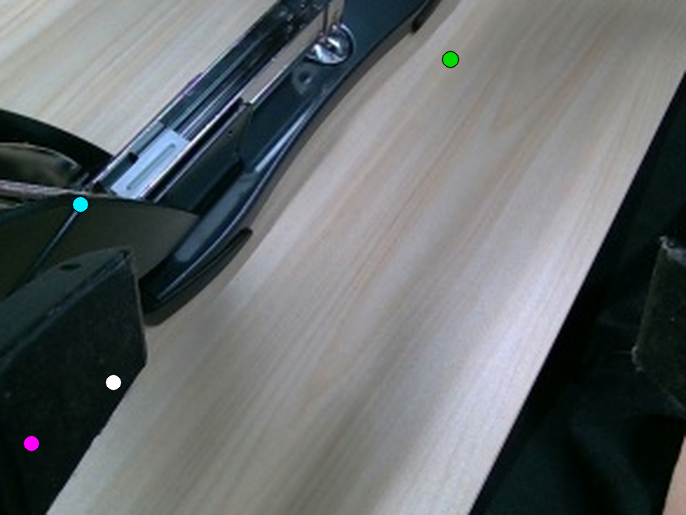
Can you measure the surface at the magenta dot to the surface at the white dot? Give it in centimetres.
2.2 cm.
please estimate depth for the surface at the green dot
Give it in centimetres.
24.4 cm.
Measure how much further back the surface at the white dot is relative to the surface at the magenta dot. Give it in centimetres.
2.2 cm.
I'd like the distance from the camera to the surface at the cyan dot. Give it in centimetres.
10.3 cm.
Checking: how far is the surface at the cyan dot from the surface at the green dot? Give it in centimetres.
19.5 cm.
